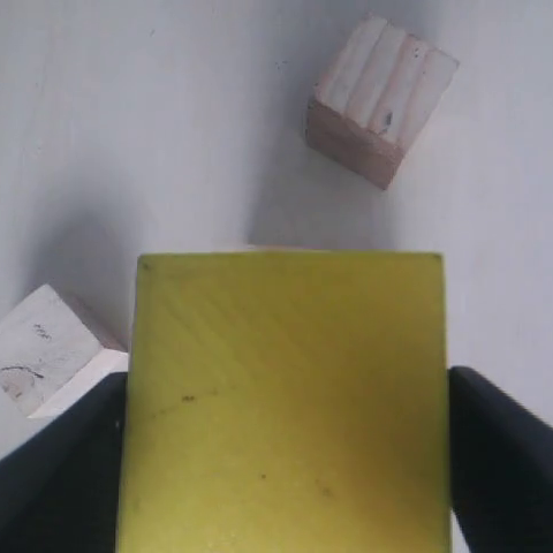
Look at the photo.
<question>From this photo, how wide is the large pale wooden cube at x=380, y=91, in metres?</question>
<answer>0.049</answer>
